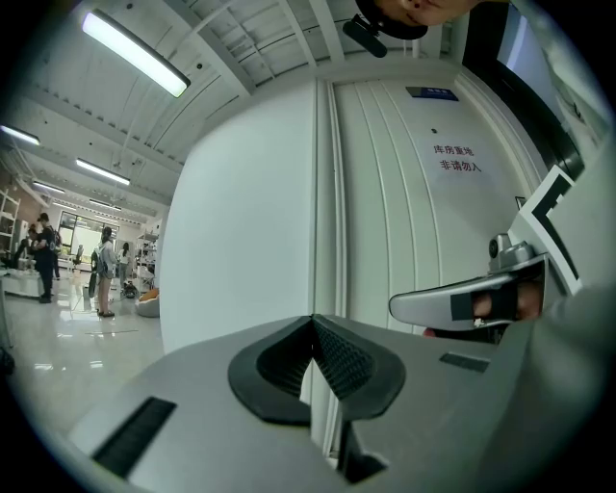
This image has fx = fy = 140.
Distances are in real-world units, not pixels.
Q1. how far is it point (x=246, y=184) to point (x=325, y=218)
Roughly is fine.
A1. 44 cm

Q2. Tell me the distance from the viewpoint to point (x=196, y=175). Roughly is fine.
A2. 89 cm

Q3. Find the distance between point (x=325, y=218) and the camera. Roughly is fine.
A3. 46 cm

Q4. From the camera, how far is point (x=356, y=210)? Roughly is fine.
A4. 46 cm

